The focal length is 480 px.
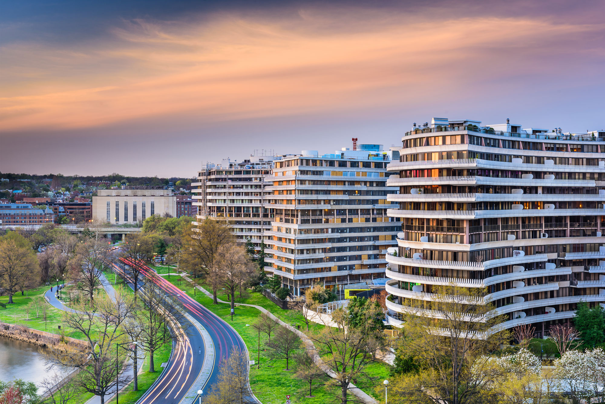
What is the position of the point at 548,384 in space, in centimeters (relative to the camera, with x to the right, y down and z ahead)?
(2788, 2063, 5462)

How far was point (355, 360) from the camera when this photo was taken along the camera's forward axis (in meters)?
73.6

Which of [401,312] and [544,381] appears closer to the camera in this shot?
[544,381]

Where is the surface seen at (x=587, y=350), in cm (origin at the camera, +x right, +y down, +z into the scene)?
(3810, 1977, 6444)

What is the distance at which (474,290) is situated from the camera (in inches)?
3007

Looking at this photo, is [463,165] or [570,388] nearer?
[570,388]

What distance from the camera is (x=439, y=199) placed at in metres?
79.1

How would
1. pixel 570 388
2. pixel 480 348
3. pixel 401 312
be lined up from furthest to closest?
pixel 401 312 → pixel 480 348 → pixel 570 388

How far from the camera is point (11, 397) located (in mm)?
62219

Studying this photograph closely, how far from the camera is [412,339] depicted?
65875 millimetres

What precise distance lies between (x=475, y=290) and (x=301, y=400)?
106ft

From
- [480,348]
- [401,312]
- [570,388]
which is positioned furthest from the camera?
[401,312]

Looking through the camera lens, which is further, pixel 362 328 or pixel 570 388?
pixel 362 328

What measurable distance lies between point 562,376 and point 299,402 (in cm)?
3441

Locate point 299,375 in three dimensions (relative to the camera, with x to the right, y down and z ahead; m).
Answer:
(-0.50, 24.94, 69.50)

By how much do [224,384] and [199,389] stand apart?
7.60 meters

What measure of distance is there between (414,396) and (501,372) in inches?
412

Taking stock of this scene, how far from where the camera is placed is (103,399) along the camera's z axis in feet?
228

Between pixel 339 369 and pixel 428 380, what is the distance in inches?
632

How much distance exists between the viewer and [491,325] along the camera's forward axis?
235 feet

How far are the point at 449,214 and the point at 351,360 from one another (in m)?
28.6

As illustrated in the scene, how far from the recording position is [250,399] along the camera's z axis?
228 feet

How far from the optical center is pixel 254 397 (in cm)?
7050
